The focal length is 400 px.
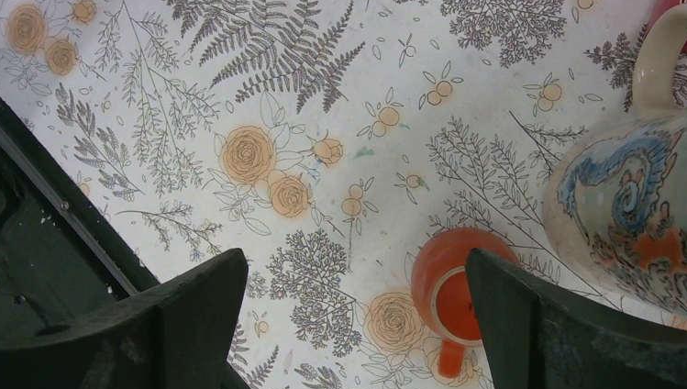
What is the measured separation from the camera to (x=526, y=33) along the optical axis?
22.8 centimetres

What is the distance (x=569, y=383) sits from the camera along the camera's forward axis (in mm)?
76

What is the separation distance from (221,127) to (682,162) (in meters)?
0.25

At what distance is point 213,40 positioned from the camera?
0.28m

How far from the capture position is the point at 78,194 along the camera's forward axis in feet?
1.02

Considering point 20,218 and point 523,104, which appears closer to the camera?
point 523,104

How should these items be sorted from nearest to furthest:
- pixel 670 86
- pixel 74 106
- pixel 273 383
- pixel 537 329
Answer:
pixel 537 329 < pixel 670 86 < pixel 273 383 < pixel 74 106

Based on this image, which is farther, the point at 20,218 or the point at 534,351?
the point at 20,218

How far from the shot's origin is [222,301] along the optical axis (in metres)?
0.12

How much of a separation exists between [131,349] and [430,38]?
0.23m

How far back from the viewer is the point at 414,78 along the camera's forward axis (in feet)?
0.80

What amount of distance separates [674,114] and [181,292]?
17.9 centimetres

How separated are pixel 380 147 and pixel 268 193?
3.18 inches

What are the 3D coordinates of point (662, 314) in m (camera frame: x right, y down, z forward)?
(0.176, 0.066, 0.208)

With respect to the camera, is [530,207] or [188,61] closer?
[530,207]

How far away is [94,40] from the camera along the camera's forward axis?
305 millimetres

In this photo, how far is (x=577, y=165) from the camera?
7.42 inches

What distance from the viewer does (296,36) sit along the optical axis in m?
0.26

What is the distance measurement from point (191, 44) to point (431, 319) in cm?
24.3

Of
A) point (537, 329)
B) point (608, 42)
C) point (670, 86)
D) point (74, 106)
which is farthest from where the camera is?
point (74, 106)

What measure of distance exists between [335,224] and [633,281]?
0.531ft

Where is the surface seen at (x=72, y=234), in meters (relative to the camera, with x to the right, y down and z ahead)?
(-0.210, 0.031, 0.312)

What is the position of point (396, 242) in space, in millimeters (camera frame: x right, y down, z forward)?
(33, 30, 246)
